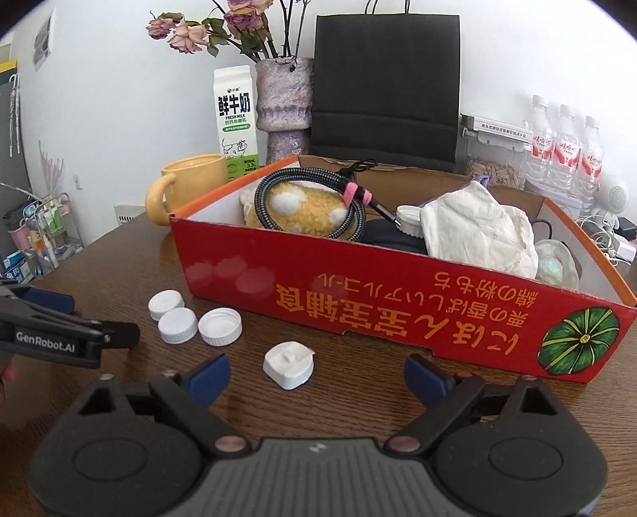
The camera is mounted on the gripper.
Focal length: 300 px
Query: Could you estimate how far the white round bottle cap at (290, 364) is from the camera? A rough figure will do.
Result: Roughly 0.16 meters from the viewpoint.
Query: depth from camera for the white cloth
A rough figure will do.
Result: It's about 0.19 meters away.
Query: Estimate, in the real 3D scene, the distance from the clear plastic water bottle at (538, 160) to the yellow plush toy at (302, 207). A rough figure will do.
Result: About 0.46 meters.
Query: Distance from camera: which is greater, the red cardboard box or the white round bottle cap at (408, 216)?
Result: That would be the white round bottle cap.
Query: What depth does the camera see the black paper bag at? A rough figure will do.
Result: The depth is 0.39 meters.
